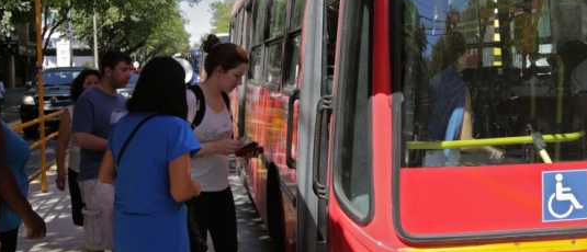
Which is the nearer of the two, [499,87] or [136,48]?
[499,87]

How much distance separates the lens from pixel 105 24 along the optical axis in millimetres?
46039

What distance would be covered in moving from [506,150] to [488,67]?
343 mm

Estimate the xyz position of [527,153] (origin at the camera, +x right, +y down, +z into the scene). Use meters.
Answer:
(0.93, 0.11, 2.72)

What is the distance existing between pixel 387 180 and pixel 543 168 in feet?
2.04

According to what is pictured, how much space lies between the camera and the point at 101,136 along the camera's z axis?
15.5 feet

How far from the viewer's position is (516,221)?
2.67 m

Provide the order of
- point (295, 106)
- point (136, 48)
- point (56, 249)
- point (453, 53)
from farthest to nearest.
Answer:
point (136, 48) → point (56, 249) → point (295, 106) → point (453, 53)

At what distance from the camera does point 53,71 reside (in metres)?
20.4

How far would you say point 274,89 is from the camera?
548cm

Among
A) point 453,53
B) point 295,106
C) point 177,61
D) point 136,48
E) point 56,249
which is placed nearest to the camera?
point 453,53

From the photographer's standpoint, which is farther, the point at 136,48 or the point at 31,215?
the point at 136,48

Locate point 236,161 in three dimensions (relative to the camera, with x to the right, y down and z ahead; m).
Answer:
(-0.93, 0.58, 11.59)

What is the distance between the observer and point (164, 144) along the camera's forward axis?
3.04m

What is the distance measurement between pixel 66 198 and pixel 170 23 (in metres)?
52.4

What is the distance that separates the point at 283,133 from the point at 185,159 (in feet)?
6.50

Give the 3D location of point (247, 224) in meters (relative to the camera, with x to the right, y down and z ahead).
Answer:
(-0.51, 1.09, 7.87)

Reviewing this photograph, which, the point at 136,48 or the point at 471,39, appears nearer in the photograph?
the point at 471,39

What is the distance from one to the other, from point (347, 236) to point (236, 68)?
5.16ft

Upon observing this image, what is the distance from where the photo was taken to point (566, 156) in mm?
2724

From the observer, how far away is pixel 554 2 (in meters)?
2.75

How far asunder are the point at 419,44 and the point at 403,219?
69cm

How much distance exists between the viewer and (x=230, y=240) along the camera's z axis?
424cm
